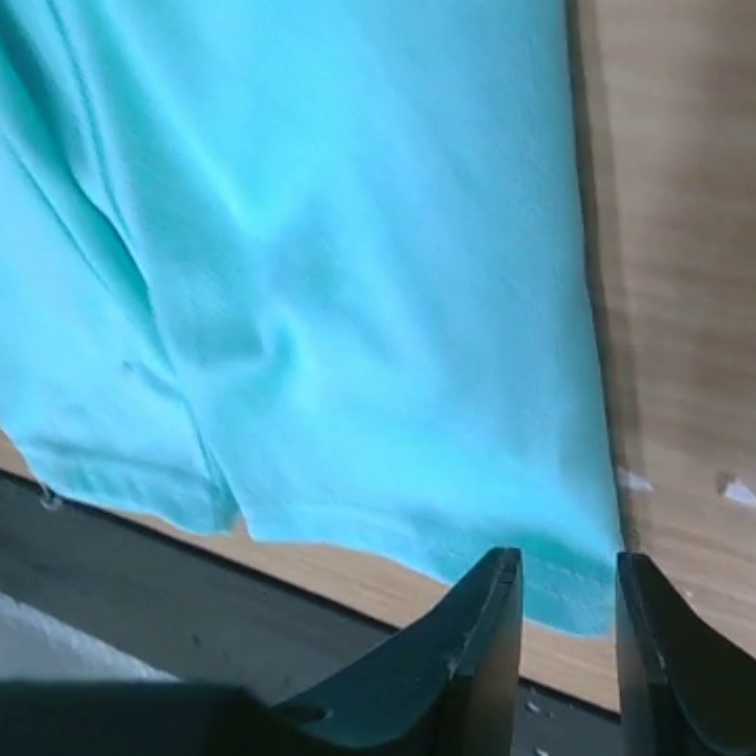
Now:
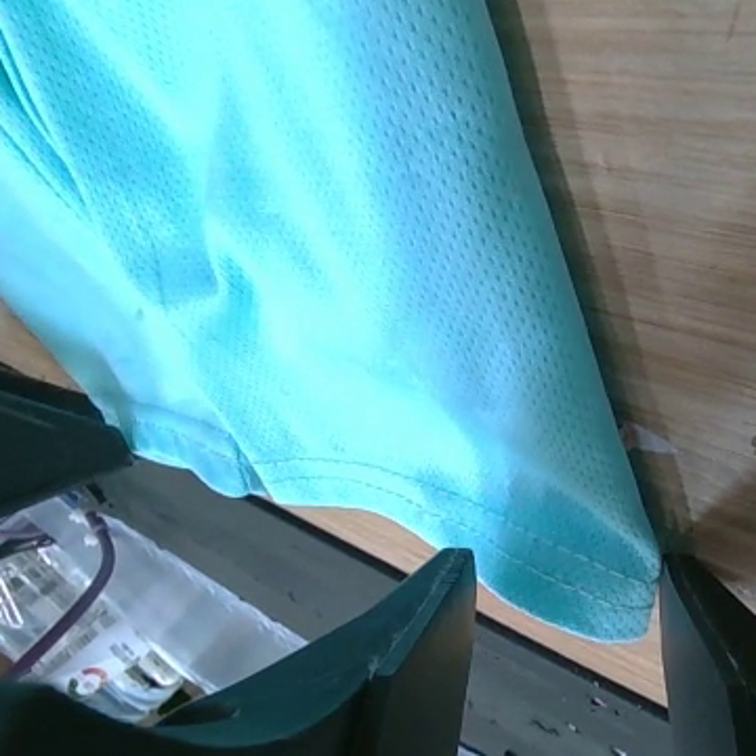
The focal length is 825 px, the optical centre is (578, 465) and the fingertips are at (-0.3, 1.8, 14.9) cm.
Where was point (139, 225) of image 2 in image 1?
[191, 299]
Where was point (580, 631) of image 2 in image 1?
[564, 629]
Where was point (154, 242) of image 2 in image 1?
[200, 312]
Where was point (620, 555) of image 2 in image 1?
[600, 568]
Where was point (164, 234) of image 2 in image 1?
[212, 306]
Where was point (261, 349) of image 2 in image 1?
[279, 404]
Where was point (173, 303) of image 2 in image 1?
[211, 364]
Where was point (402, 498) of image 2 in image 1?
[388, 532]
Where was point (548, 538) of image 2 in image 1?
[540, 558]
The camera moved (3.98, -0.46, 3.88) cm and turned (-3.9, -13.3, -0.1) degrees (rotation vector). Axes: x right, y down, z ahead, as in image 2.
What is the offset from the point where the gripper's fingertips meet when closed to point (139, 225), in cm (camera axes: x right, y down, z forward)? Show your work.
Match in image 1: (191, 299)
Lens distortion: small
Without the rotation = (191, 299) rotated by (3.9, 13.3, 0.1) degrees = (402, 254)
Disparity in x = 402 - 139 = 263 px
Pixels from centre = 402 - 578 = -176 px
Depth = (focal length * move right - pixels from centre * move ahead) / disparity = (825 * 3.98 - (-176) * 3.88) / 263 = (3283.5 - (-682.88)) / 263 = 3966.38 / 263 = 15.1 cm
Right of the camera = (x - centre x) * depth / focal length = (139 - 578) * 15.1 / 825 = -8.0 cm
Down from the camera = (y - centre y) * depth / focal length = (225 - 465) * 15.1 / 825 = -4.4 cm
Offset = (right, down, depth) - fingertips = (-8.0, -4.4, 15.1) - (-0.3, 1.8, 14.9) = (-7.7, -6.2, 0.2) cm
Would closing now pinch that exact spot? no
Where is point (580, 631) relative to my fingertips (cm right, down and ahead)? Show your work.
Match in image 1: (564, 629)
Lens distortion: small
Without the rotation = (564, 629) rotated by (3.9, 13.3, 0.1) degrees = (757, 574)
Disparity in x = 757 - 580 = 177 px
Pixels from centre = 757 - 578 = 179 px
Depth = (focal length * move right - pixels from centre * move ahead) / disparity = (825 * 3.98 - 179 * 3.88) / 177 = (3283.5 - 694.52) / 177 = 2588.98 / 177 = 14.6 cm
Right of the camera = (x - centre x) * depth / focal length = (580 - 578) * 14.6 / 825 = 0.0 cm
Down from the camera = (y - centre y) * depth / focal length = (631 - 465) * 14.6 / 825 = 2.9 cm
Offset = (right, down, depth) - fingertips = (0.0, 2.9, 14.6) - (-0.3, 1.8, 14.9) = (0.3, 1.1, -0.3) cm
Would closing now pinch that exact spot? yes
